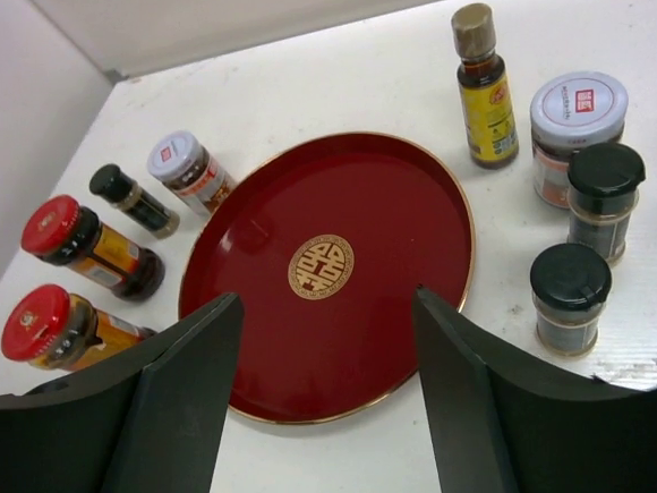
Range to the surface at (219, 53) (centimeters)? ~78.4 cm
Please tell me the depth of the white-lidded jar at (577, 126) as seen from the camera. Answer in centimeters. ~29.4 cm
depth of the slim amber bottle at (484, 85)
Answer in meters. ~0.336 m
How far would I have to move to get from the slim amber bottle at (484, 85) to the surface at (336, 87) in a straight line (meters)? ~0.271 m
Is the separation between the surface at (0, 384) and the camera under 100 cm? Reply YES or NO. YES
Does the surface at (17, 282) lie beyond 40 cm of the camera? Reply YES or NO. YES
